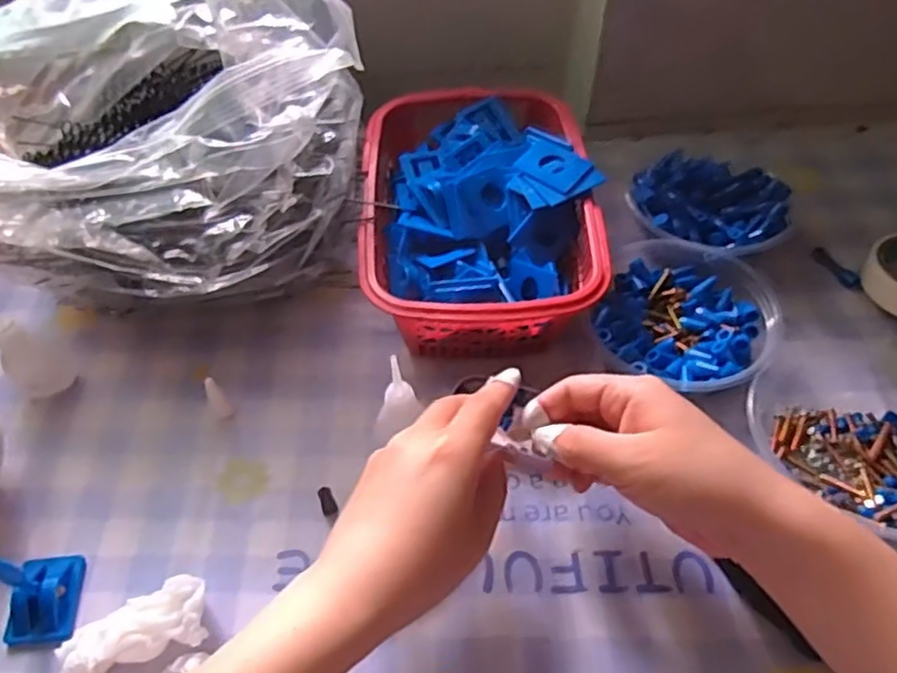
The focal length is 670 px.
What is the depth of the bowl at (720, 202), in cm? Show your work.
Edges: (629, 187), (792, 221)
Real size ≈ 11.8 cm
Size in pixels = √((792 − 629)² + (221 − 187)²) = 167 px
Depth = focal length × real size ÷ size in pixels = 670 × 11.8 ÷ 167 = 47.3 cm
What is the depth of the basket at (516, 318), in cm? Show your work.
Edges: (483, 88), (483, 357)
Real size ≈ 18.7 cm
Size in pixels = 357 − 88 = 269 px
Depth = focal length × real size ÷ size in pixels = 670 × 18.7 ÷ 269 = 46.6 cm
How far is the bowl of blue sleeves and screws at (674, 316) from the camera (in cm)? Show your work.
Edges: (613, 277), (777, 342)
Real size ≈ 11.1 cm
Size in pixels = √((777 − 613)² + (342 − 277)²) = 176 px
Depth = focal length × real size ÷ size in pixels = 670 × 11.1 ÷ 176 = 42.3 cm
